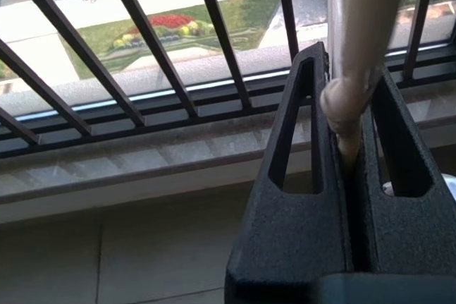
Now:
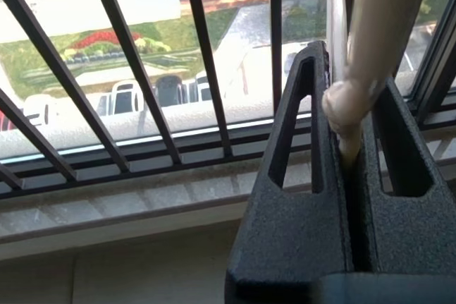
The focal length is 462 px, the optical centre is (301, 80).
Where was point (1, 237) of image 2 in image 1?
[22, 193]
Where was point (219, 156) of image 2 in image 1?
[238, 108]
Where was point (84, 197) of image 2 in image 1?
[102, 154]
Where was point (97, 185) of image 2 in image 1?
[114, 140]
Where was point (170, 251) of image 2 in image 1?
[196, 212]
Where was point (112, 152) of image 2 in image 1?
[125, 107]
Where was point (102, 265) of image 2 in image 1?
[128, 226]
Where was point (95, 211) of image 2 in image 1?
[113, 167]
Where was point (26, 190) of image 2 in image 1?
[43, 145]
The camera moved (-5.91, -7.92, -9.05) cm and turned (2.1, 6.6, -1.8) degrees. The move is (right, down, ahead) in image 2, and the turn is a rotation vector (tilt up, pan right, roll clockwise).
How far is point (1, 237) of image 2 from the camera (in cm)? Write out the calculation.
Match in image 1: (22, 193)
Lens distortion: too large to triangulate
Depth by eye ≈ 92.0 cm
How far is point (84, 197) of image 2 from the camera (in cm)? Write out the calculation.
Match in image 1: (102, 154)
Lens distortion: small
With the camera's turn undone = (102, 154) rotated by (-2.1, -6.6, 1.8) degrees = (31, 169)
Parallax in x = 31 − 84 = -53 px
Pixels from centre = 31 − 301 = -270 px
Depth = (focal length × move right − pixels from centre × move ahead) ÷ parallax = (462 × (-5.91) − (-270) × (-9.05)) ÷ (-53) = (-2730.42 − 2443.5) ÷ (-53) = -5173.92 ÷ (-53) = 97.6 cm
